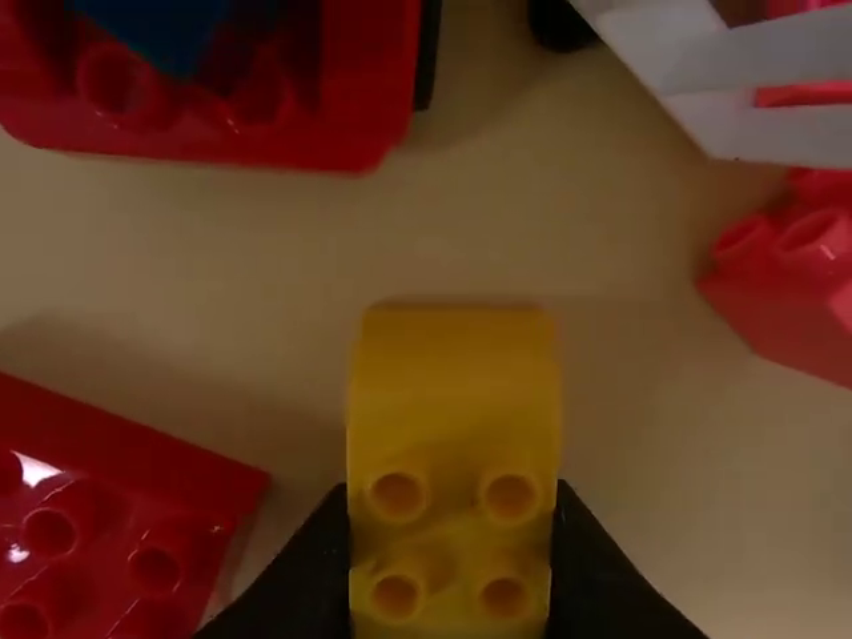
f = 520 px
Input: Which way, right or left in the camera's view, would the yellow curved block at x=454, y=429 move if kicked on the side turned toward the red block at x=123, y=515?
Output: right
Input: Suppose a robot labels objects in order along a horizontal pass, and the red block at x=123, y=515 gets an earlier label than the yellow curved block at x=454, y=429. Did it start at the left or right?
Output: left
